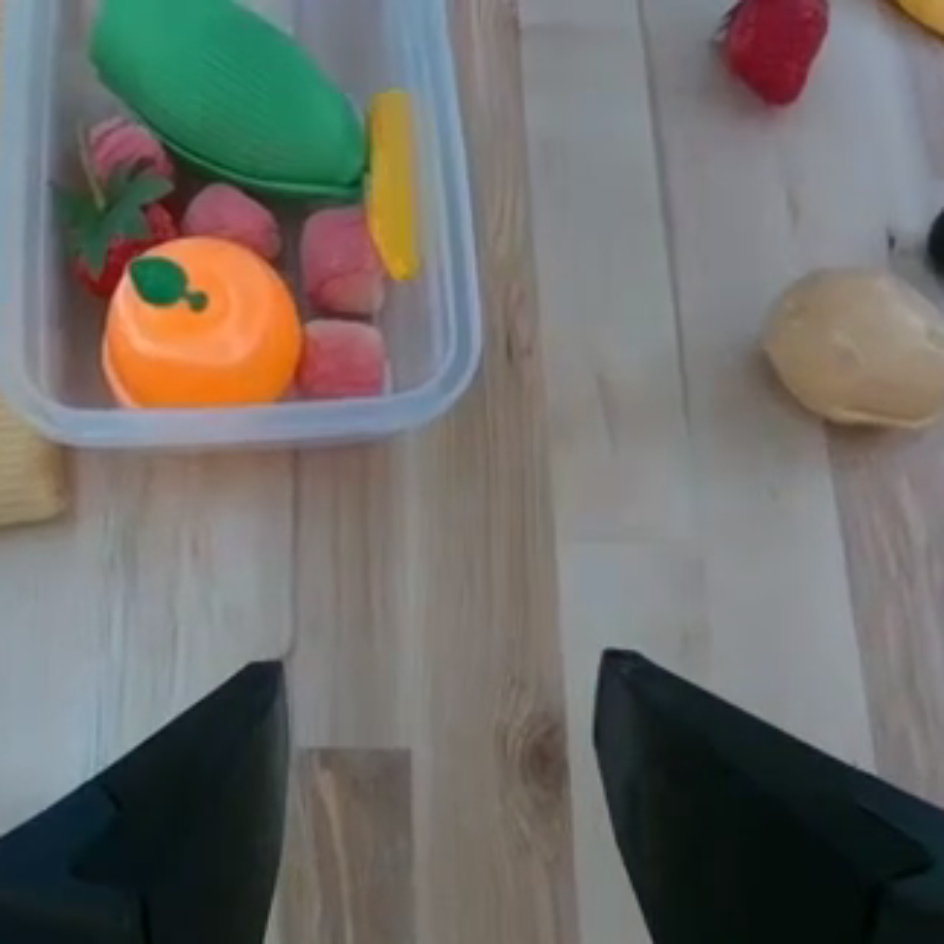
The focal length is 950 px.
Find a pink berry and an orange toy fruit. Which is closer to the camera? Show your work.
Pink berry: at (345, 275), depth ≈ 27.6 cm
Orange toy fruit: at (202, 339), depth ≈ 23.9 cm
Compare the depths: 23.9 < 27.6
Answer: orange toy fruit
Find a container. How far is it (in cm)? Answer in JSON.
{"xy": [65, 391], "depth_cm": 25.1}
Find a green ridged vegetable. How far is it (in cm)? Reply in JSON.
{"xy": [208, 71], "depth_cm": 26.9}
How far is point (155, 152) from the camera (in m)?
0.276
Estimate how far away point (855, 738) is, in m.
0.265
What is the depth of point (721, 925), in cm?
7.7
